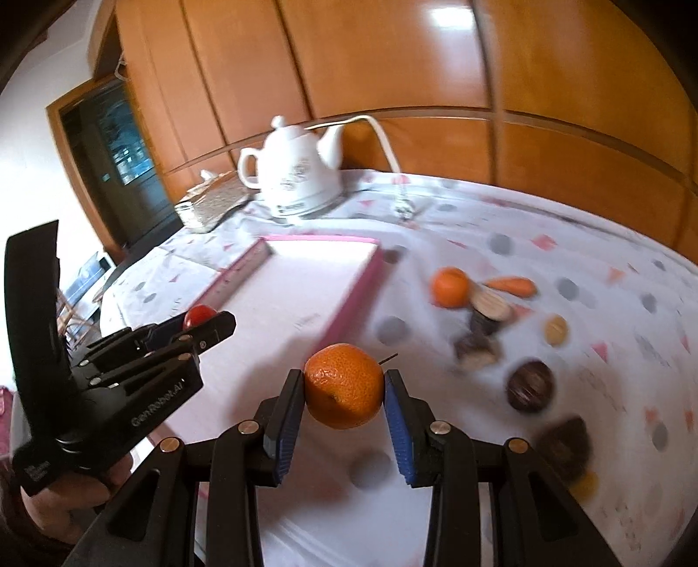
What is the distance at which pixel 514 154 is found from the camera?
31.9cm

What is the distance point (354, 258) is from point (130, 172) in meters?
4.596

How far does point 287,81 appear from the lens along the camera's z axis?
0.437 m

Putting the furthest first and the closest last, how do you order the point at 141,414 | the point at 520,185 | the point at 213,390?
the point at 520,185 > the point at 213,390 > the point at 141,414

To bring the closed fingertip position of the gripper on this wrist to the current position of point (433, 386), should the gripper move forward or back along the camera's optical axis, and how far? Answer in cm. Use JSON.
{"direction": "forward", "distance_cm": 6.5}

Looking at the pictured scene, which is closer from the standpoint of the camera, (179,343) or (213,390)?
(179,343)

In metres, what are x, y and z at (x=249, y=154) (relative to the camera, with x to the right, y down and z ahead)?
(-0.185, -0.297, 0.448)

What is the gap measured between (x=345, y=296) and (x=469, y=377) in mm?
127

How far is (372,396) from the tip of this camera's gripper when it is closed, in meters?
0.024

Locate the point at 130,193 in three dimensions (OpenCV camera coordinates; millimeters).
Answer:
(-3233, -1685, 2866)

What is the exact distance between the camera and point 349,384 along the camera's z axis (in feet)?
0.355

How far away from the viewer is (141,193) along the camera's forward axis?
300.4cm

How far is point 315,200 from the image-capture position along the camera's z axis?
44.9 centimetres

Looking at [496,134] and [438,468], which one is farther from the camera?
[496,134]

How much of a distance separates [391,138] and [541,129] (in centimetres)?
27.8

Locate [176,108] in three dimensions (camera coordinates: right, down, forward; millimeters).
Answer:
(-656, -770, 686)

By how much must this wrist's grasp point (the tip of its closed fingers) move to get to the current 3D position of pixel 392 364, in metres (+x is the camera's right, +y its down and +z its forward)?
(0.040, 0.014, 0.086)

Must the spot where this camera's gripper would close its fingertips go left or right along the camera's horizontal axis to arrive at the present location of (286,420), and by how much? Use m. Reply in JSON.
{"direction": "left", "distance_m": 0.019}

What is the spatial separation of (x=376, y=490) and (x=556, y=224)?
419mm

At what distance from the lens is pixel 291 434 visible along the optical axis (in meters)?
0.084

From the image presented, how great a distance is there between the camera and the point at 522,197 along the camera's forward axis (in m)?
0.337

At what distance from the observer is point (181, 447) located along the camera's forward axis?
6.1 cm

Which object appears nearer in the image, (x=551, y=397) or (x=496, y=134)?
(x=551, y=397)

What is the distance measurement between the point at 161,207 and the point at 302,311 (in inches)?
174.91

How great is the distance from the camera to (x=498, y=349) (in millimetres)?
204

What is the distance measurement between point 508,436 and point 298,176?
449mm

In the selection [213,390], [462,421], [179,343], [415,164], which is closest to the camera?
[179,343]
